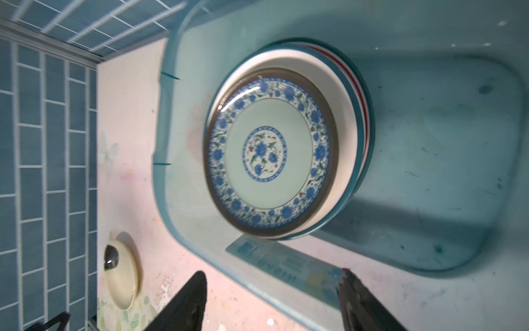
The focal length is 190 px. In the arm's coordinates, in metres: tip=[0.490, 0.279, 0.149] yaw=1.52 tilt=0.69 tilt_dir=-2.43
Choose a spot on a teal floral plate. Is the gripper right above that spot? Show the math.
Teal floral plate: at (269, 151)
Spot straight below the gripper: (315, 231)
Offset right in the picture ≈ -0.047 m
Offset up in the picture ≈ 0.071 m
Picture right, in the arm's axes = (cos(yaw), sin(yaw)) = (cos(1.52), sin(1.52)) = (0.051, 0.999)
Picture up, in the arm's axes = (-sin(yaw), cos(yaw)) = (-0.999, 0.051)
Move = offset right * picture right + offset up * picture up = -0.047 * (0.051, 0.999) + 0.071 * (-0.999, 0.051) = (-0.073, -0.043) m
Goal = tip + move = (0.490, 0.279) + (-0.073, -0.043) = (0.417, 0.236) m
Length of the move = sqrt((-0.073)^2 + (-0.043)^2) = 0.085 m
Lined up (within 0.02 m)? 0.085 >= 0.02, so no
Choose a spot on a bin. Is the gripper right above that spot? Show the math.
Bin: at (429, 143)
Spot straight below the gripper: (315, 231)
Offset right in the picture ≈ 0.091 m
Offset up in the picture ≈ 0.076 m
Picture right, in the arm's axes = (cos(yaw), sin(yaw)) = (cos(1.52), sin(1.52)) = (0.051, 0.999)
Picture up, in the arm's axes = (-sin(yaw), cos(yaw)) = (-0.999, 0.051)
Move = offset right * picture right + offset up * picture up = 0.091 * (0.051, 0.999) + 0.076 * (-0.999, 0.051) = (-0.071, 0.095) m
Goal = tip + move = (0.490, 0.279) + (-0.071, 0.095) = (0.419, 0.374) m
Length of the move = sqrt((-0.071)^2 + 0.095^2) = 0.119 m
Lined up (within 0.02 m)? 0.119 >= 0.02, so no
